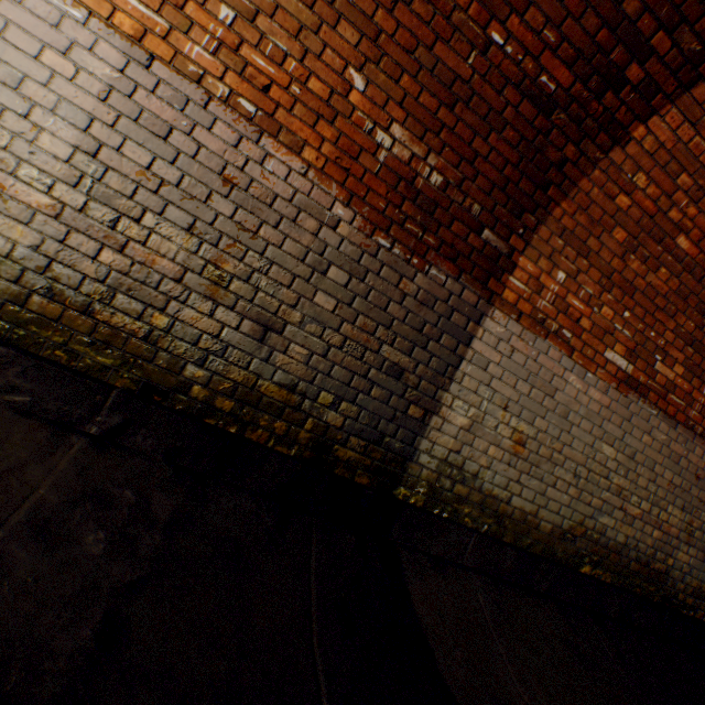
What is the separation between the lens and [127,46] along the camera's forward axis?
5.99 feet

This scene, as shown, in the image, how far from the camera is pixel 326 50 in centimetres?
211

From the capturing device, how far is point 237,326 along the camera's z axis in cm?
207

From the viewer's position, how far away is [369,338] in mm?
2350

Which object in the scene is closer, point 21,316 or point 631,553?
point 21,316

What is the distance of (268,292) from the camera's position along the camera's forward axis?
212cm

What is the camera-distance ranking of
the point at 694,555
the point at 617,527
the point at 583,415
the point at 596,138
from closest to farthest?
the point at 596,138 < the point at 583,415 < the point at 617,527 < the point at 694,555

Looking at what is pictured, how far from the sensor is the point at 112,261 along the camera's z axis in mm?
1858

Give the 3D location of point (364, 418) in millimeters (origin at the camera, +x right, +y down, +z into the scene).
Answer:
(78, 439, 2363)

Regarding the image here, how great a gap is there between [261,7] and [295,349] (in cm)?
195

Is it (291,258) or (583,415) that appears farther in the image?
(583,415)

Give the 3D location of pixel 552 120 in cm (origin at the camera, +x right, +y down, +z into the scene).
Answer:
(141, -164, 249)

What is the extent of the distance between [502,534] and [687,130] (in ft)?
10.9

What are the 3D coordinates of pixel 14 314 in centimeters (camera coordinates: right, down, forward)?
(-166, -19, 174)

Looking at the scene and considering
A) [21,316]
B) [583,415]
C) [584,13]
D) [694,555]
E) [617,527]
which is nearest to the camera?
[21,316]

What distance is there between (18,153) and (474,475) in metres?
3.32

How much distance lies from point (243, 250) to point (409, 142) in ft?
4.29

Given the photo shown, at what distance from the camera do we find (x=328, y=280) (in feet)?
7.35

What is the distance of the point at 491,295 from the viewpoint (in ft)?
8.66

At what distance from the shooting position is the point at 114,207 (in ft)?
6.07

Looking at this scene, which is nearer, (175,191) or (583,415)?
(175,191)

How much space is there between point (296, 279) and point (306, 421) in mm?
893

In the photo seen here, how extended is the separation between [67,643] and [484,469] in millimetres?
2488
